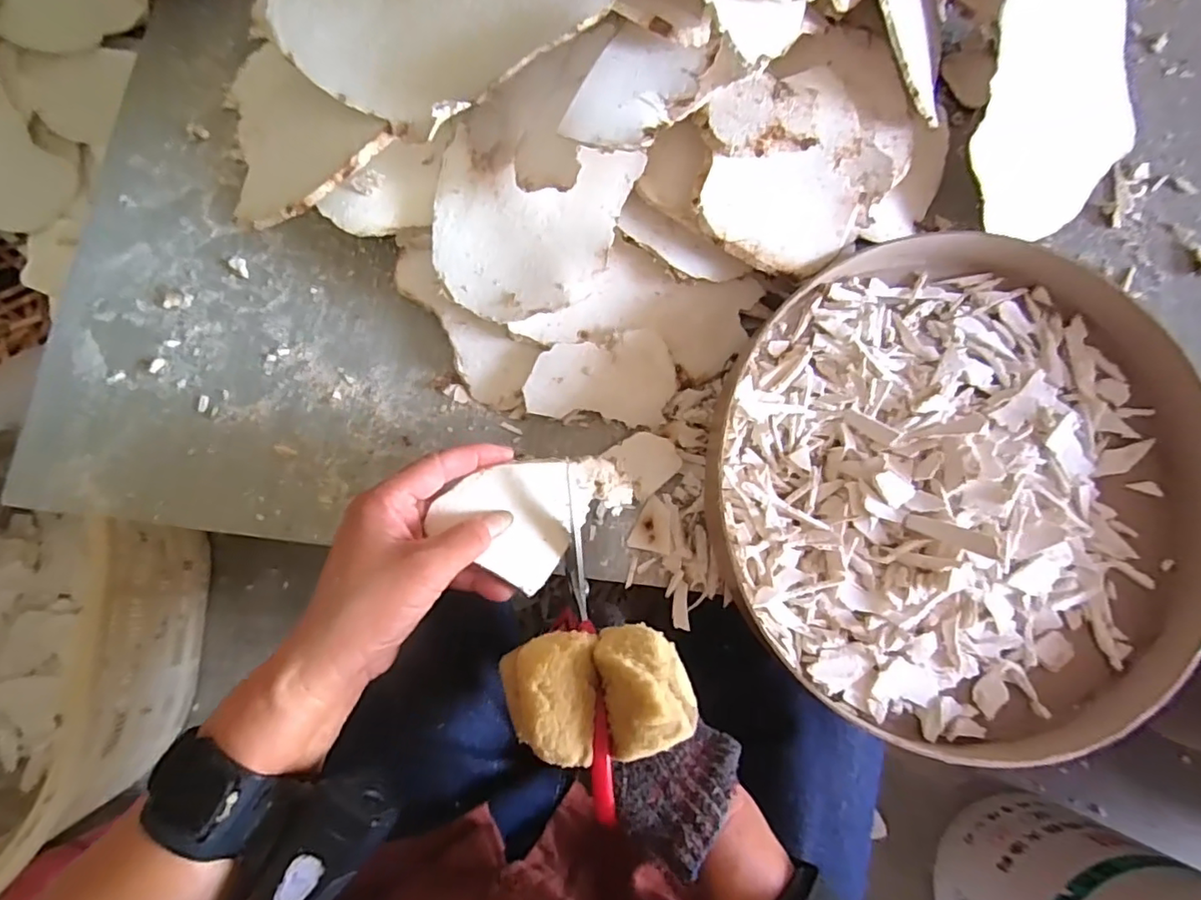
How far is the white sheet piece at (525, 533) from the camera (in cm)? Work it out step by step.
Edge pixels: (439, 495), (556, 569)
True size: about 7.8 cm
Apparent size = sqrt((556 - 439)^2 + (569 - 495)^2) = 138 px
Focal length: about 580 px
Distance from the camera = focal length * true size / apparent size = 580 * 7.8 / 138 = 32.8 cm
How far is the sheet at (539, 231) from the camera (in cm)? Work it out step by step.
Edge pixels: (440, 174), (641, 174)
True size: about 12.3 cm
Apparent size = 641 - 440 = 201 px
Distance from the camera = focal length * true size / apparent size = 580 * 12.3 / 201 = 35.5 cm
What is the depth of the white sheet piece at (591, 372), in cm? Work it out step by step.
Edge pixels: (522, 387), (678, 387)
True size: about 10.1 cm
Apparent size = 678 - 522 = 156 px
Distance from the camera = focal length * true size / apparent size = 580 * 10.1 / 156 = 37.6 cm
